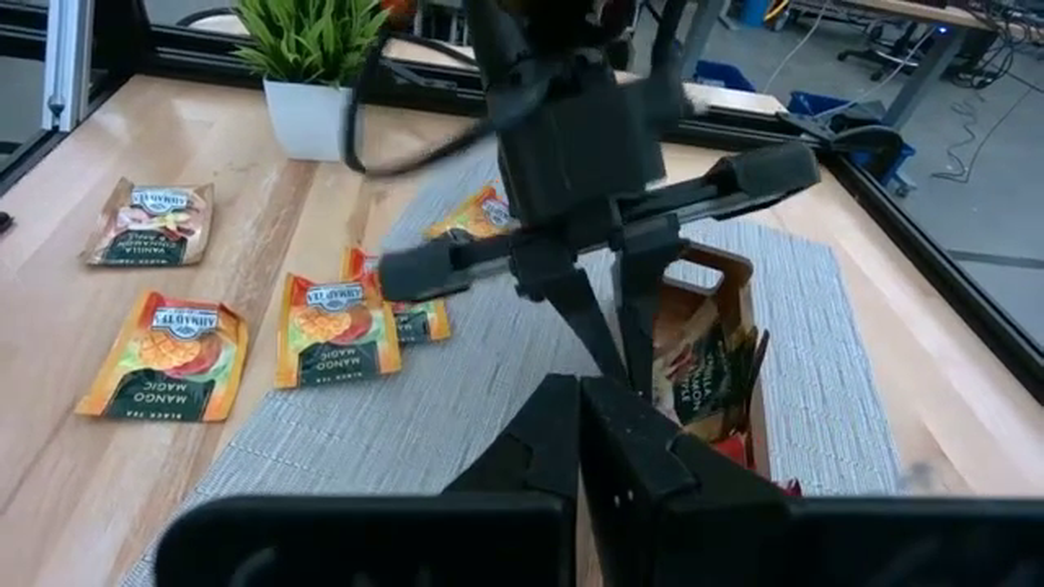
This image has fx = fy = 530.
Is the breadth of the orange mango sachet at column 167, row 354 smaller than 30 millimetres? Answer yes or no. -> No
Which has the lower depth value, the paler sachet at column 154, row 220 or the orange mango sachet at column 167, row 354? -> The orange mango sachet
